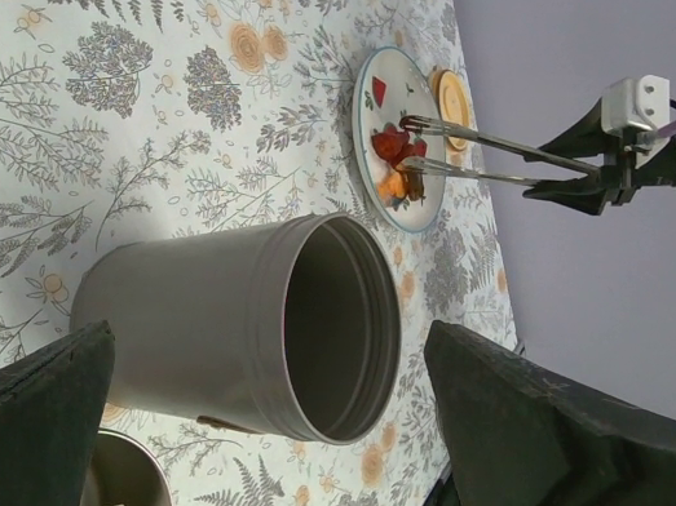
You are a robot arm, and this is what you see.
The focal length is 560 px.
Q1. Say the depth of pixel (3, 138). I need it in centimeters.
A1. 27.9 centimeters.

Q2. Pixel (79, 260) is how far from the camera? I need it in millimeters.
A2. 311 millimeters.

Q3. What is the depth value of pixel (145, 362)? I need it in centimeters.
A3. 26.9 centimeters.

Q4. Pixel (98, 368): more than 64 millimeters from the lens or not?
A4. Yes.

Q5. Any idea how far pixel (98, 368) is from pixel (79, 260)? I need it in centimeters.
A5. 20.4 centimeters.

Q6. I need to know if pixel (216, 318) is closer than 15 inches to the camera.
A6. Yes.

